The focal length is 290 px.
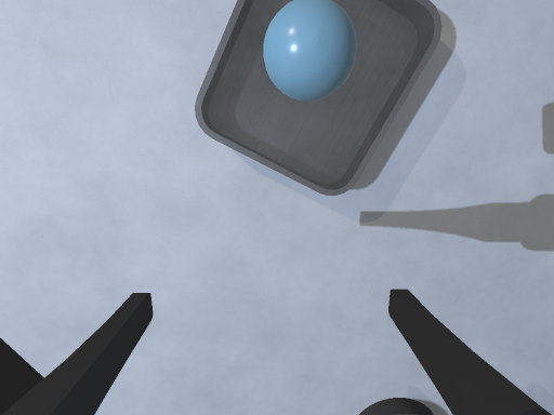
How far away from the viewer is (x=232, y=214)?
9.45 inches

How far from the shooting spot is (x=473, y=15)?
0.206 meters

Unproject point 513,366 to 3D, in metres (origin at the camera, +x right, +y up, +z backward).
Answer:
(0.230, -0.155, -0.286)

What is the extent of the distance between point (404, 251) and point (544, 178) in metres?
0.124

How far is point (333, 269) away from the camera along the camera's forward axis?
255mm

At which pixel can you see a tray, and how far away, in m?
(331, 122), 0.220 m

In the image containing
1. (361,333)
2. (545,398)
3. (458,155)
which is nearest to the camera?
(458,155)

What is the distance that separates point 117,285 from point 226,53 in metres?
0.209

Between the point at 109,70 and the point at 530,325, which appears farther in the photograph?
the point at 530,325

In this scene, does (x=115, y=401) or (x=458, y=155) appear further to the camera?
(x=115, y=401)

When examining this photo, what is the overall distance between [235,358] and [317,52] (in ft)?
0.860

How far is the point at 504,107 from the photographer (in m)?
0.222

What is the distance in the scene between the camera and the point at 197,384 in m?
0.284

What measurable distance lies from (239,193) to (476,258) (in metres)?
0.211

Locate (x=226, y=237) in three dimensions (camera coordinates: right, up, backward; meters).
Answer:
(-0.042, -0.025, -0.245)

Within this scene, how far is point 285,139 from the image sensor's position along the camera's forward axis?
8.76 inches

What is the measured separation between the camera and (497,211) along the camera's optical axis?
24.4cm

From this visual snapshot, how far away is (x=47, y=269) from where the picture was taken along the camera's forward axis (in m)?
0.250

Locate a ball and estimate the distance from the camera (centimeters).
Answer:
(310, 49), 15.6 centimeters
